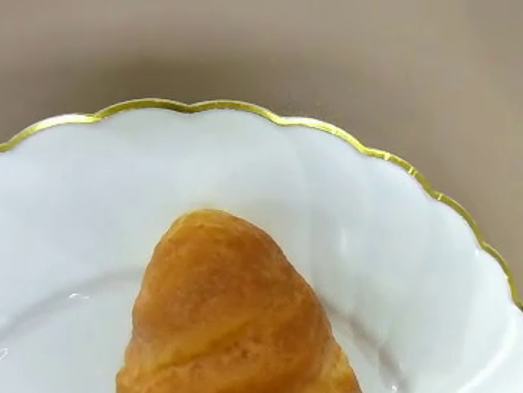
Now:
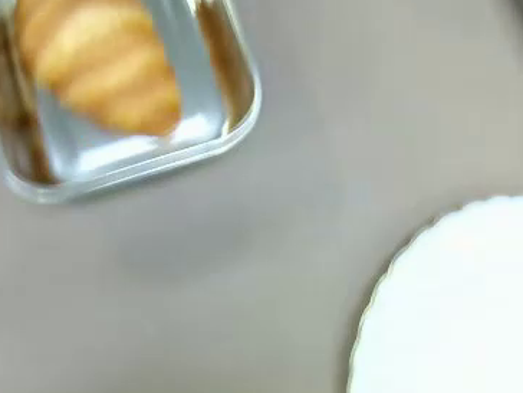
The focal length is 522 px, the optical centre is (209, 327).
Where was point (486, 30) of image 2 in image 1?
out of view
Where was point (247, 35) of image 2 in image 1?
out of view
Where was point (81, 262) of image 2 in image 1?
out of view
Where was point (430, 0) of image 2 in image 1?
out of view
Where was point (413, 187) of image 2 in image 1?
[37, 39]
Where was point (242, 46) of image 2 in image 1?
out of view
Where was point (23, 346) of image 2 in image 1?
out of view
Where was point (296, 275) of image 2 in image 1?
out of view
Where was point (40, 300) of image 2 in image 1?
out of view
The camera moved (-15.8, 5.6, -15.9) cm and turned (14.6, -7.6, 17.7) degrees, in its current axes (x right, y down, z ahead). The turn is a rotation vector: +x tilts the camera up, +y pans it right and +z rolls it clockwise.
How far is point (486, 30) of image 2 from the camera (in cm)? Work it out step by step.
In image 1: out of view, so can't triangulate
Depth by eye ≈ 26.9 cm
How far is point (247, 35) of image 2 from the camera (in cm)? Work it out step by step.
In image 1: out of view, so can't triangulate
Depth by eye ≈ 26.9 cm
